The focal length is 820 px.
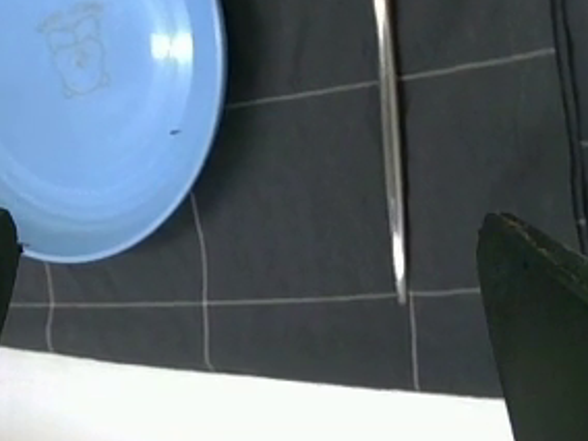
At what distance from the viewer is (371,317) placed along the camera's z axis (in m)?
0.352

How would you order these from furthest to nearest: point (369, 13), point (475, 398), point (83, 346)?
point (83, 346) > point (475, 398) > point (369, 13)

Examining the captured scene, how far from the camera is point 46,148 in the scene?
1.347ft

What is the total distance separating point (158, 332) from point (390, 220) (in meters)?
0.136

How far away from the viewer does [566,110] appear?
0.977 feet

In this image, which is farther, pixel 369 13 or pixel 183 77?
pixel 183 77

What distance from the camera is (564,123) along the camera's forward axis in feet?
0.979

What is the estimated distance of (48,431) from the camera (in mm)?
458

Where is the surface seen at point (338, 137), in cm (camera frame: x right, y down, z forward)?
(1.9, -3.5, 34.2)

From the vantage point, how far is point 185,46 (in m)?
0.362

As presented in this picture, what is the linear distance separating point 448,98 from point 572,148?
0.050 m

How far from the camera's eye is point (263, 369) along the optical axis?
38.1 cm

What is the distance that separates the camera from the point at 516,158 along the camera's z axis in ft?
1.015

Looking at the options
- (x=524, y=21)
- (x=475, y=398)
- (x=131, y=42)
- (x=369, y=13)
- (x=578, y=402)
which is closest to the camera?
(x=578, y=402)

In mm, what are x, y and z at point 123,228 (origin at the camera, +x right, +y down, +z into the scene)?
(-80, 3, 383)

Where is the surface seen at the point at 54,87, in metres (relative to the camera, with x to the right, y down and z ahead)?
(-0.120, -0.067, 0.401)

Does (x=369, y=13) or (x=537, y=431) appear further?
(x=369, y=13)

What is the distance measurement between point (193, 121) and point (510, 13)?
14.6 cm

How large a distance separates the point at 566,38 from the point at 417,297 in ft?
0.392

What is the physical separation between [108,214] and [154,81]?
0.229ft

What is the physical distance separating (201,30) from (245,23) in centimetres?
1.9

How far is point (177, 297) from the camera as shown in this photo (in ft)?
1.299

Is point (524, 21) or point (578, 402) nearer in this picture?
point (578, 402)
